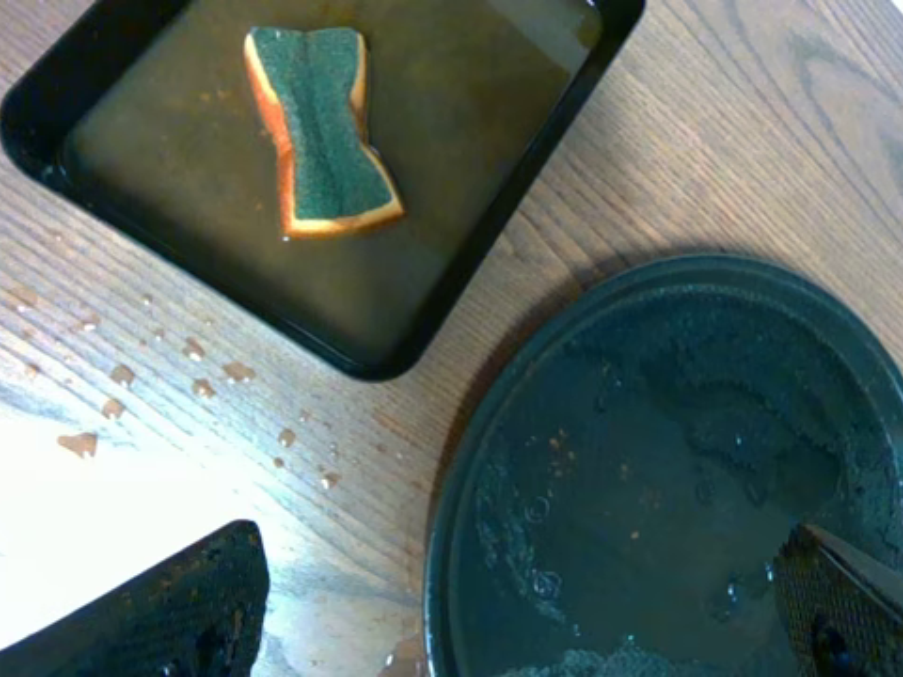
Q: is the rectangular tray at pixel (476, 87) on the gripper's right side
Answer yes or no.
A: No
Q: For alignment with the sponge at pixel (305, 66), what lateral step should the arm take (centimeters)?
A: 9.7 cm left
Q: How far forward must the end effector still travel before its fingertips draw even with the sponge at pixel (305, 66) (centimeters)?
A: Approx. 22.9 cm
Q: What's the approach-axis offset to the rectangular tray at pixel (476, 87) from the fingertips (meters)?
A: Approx. 0.290 m
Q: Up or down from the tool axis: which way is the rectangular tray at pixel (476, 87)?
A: Up
